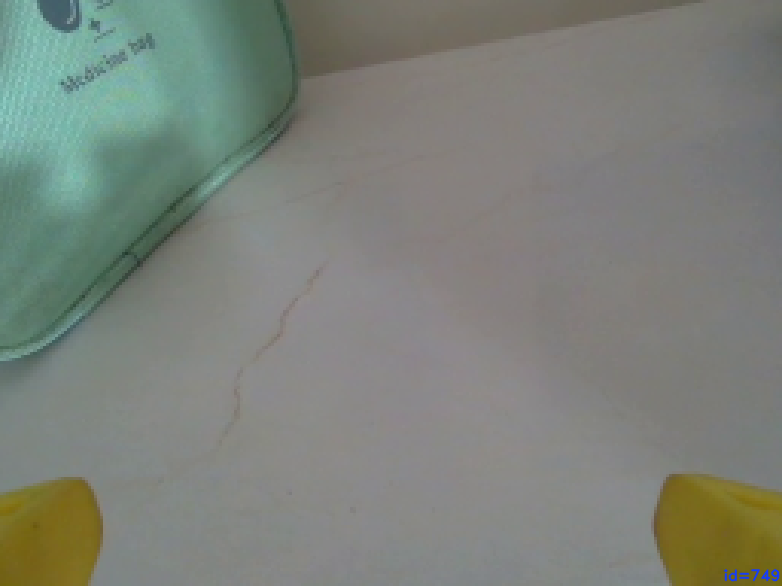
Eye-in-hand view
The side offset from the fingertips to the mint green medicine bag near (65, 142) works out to 13.1 cm to the left.
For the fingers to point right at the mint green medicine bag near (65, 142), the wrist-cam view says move up.
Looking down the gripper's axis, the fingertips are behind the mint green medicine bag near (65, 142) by 17.3 cm.
